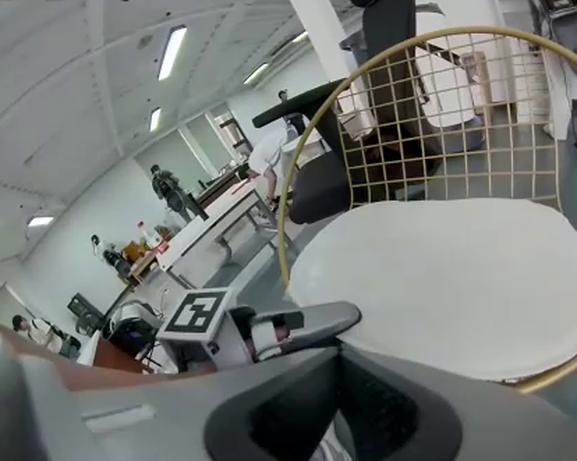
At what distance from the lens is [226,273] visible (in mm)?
1312

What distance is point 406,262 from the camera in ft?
0.811

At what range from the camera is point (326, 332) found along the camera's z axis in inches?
7.10

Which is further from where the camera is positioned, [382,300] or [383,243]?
[383,243]

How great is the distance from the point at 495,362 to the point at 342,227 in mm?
313

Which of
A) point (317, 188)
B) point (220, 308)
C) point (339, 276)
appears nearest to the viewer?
point (220, 308)

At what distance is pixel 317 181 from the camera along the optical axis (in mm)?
708

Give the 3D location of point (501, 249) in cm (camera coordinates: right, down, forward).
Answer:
(24.5, 1.8, 16.6)

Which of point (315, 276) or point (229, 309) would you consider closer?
point (229, 309)

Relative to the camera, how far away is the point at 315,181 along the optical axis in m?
0.713

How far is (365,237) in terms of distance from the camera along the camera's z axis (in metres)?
0.332

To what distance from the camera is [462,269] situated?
18.6 centimetres

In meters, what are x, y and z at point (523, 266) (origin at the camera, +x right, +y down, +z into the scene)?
(0.243, 0.034, 0.132)

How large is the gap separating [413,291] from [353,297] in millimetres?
75

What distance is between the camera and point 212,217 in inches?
46.18

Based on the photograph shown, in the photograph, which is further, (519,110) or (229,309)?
(519,110)

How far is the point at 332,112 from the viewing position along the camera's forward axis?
418 millimetres

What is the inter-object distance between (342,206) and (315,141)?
3.694 ft

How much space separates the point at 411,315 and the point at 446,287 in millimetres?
53

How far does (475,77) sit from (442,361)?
2104 mm

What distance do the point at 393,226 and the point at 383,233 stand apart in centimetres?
2.3

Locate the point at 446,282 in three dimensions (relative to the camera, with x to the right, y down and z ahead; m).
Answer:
(0.176, 0.057, 0.188)

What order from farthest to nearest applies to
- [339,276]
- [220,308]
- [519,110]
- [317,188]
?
[519,110]
[317,188]
[339,276]
[220,308]
